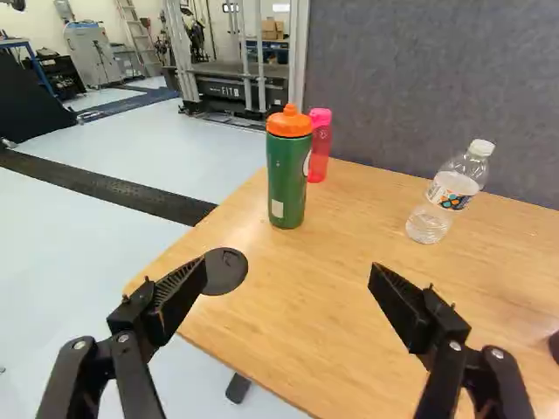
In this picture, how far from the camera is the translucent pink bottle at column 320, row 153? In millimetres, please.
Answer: Roughly 506 millimetres from the viewpoint.
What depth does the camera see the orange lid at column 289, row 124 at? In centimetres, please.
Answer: Estimated at 29.5 centimetres.
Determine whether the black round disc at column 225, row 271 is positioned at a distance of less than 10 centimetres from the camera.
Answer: no
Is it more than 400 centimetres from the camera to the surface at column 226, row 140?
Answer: no
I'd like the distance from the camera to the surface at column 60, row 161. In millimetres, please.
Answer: Estimated at 2059 millimetres.
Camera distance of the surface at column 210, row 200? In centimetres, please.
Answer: 163.0 centimetres, roughly.
